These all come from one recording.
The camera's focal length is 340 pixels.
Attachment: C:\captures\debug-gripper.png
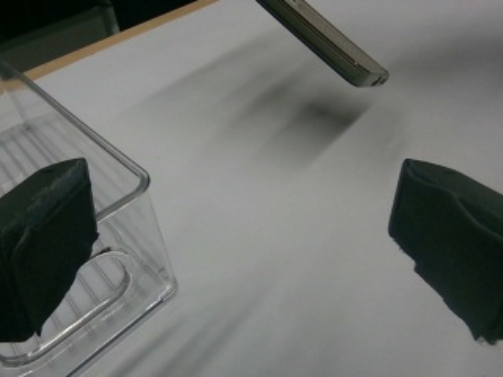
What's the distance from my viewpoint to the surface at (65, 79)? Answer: 0.378 m
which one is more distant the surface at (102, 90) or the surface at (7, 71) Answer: the surface at (102, 90)
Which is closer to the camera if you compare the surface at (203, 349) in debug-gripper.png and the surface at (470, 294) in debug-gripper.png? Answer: the surface at (470, 294) in debug-gripper.png
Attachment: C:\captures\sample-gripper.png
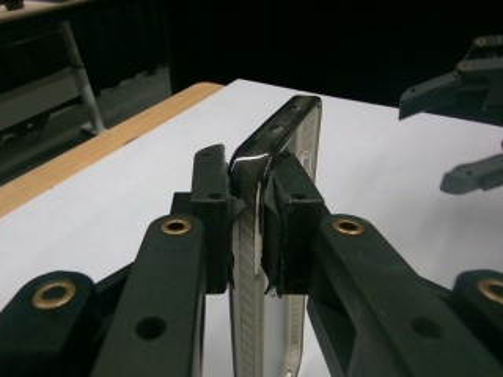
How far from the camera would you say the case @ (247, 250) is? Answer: 0.097 m
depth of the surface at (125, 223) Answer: 0.348 m
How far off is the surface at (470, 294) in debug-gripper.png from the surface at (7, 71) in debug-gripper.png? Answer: 0.290 m
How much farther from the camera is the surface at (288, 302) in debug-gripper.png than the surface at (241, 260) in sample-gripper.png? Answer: 0.069 m
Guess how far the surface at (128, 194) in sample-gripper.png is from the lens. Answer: 0.387 m
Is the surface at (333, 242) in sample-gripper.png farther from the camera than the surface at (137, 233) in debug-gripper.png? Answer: no
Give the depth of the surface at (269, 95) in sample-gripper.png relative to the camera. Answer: 0.589 m
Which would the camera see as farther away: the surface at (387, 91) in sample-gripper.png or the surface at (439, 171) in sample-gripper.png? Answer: the surface at (387, 91) in sample-gripper.png
